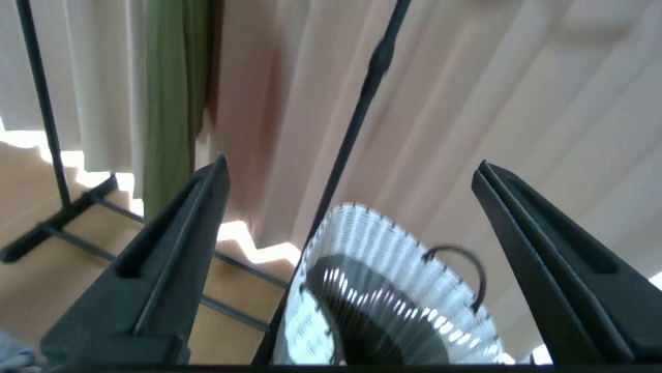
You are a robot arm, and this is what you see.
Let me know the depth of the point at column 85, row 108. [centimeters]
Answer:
98.0 cm
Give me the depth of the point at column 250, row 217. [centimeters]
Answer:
119.1 cm
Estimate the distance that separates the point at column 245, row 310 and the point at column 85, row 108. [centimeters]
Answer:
75.1 cm
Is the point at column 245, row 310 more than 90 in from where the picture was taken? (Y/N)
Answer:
N
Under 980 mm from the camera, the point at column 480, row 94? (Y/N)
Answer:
Y
